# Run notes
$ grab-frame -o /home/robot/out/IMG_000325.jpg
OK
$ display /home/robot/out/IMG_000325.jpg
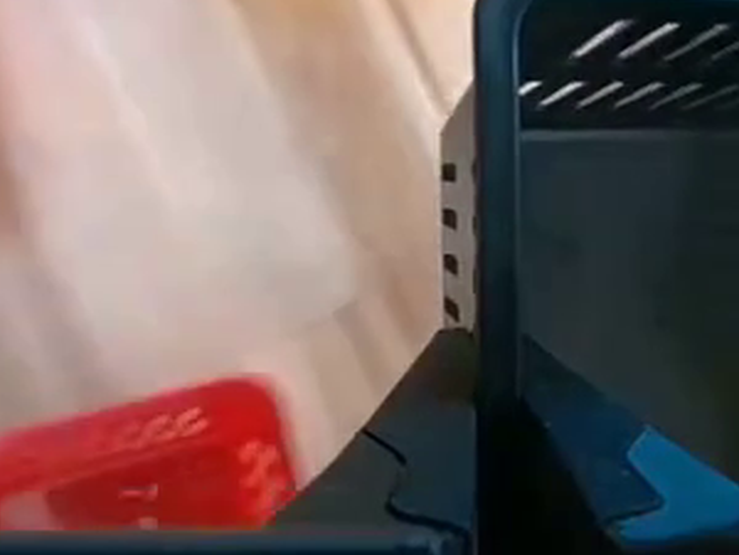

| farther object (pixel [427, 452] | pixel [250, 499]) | Pixel [250, 499]. |
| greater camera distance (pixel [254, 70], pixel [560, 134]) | Pixel [254, 70]. |
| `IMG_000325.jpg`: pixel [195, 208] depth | 23.5 centimeters. |
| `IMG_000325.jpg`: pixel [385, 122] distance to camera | 24.7 centimeters. |
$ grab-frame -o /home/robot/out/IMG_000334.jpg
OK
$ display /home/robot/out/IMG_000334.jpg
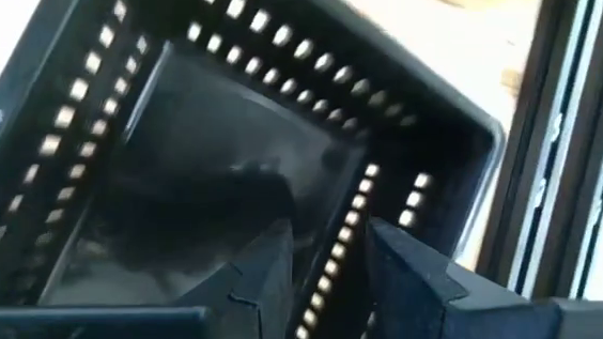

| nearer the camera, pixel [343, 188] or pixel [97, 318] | Pixel [97, 318]. |
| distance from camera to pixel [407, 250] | 8.1 centimeters. |
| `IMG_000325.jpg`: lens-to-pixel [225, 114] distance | 23.9 centimeters. |
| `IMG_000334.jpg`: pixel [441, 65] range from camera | 18.8 centimeters. |
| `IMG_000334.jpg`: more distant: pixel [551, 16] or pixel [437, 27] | Pixel [551, 16]. |
